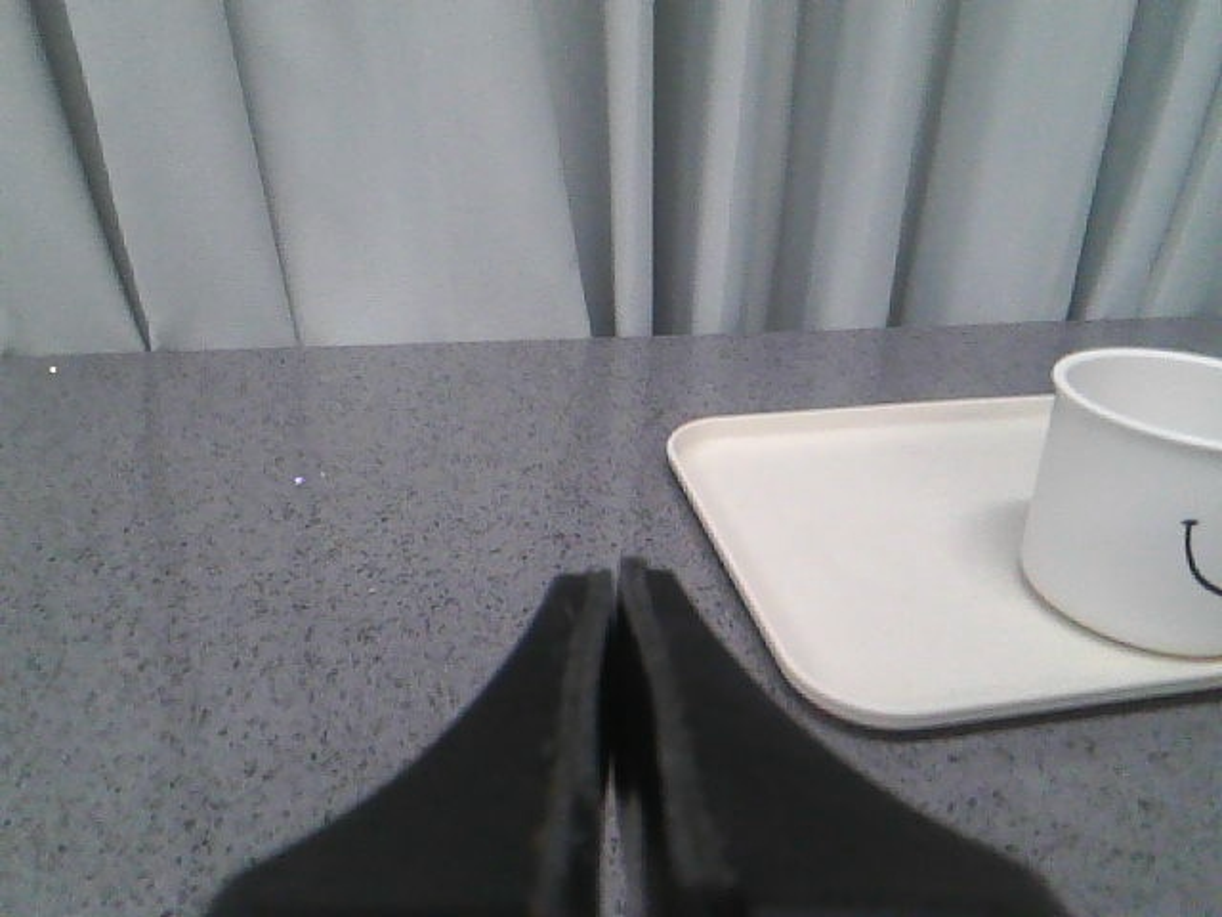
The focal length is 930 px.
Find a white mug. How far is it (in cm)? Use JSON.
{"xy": [1121, 535], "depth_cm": 32.1}
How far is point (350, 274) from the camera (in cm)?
57.4
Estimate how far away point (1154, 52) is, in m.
0.605
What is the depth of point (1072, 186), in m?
0.625
